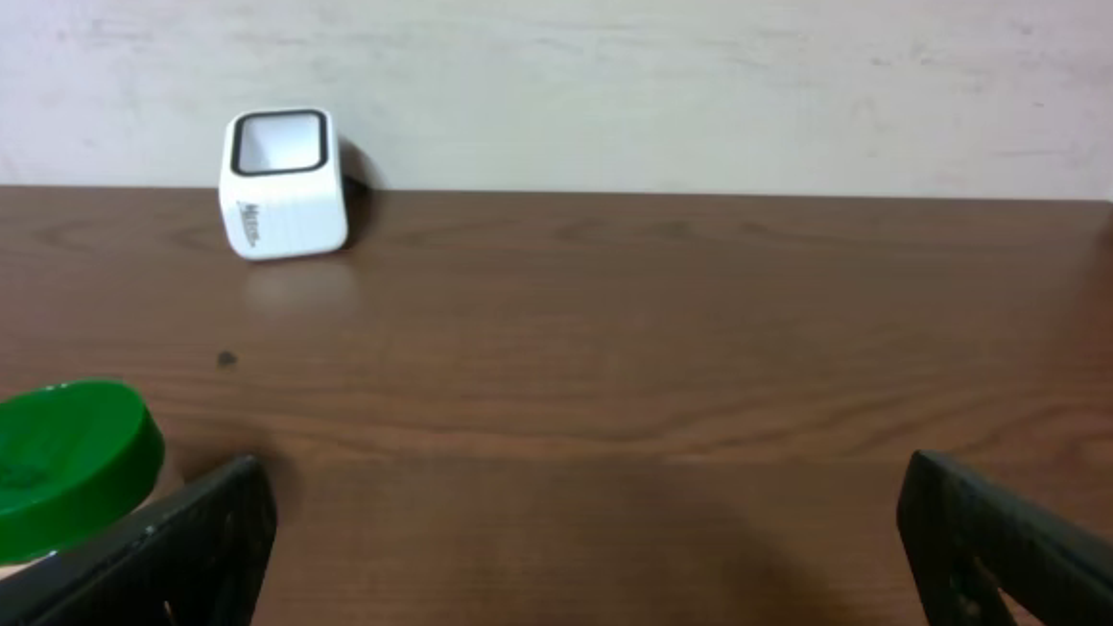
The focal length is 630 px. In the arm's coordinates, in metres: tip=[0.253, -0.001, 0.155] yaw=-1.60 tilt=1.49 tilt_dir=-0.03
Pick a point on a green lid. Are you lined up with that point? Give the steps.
Green lid: at (66, 444)
Where the gripper would land if lowered straight down: below the picture
Gap right in the picture ≈ -0.176 m
Gap up in the picture ≈ 0.089 m
Picture right, in the arm's axes = (cos(yaw), sin(yaw)) = (cos(-1.60), sin(-1.60)) = (-0.029, -1.000)
Picture up, in the arm's axes = (-sin(yaw), cos(yaw)) = (1.000, -0.029)
Move = gap right × picture right + gap up × picture up = -0.176 × (-0.029, -1.000) + 0.089 × (1.000, -0.029) = (0.094, 0.173) m
New position = tip + move = (0.253, -0.001) + (0.094, 0.173) = (0.347, 0.172) m
Distance to move = √(0.094² + 0.173²) = 0.197 m
Lined up (within 0.02 m)? 0.197 ≥ 0.02, so no
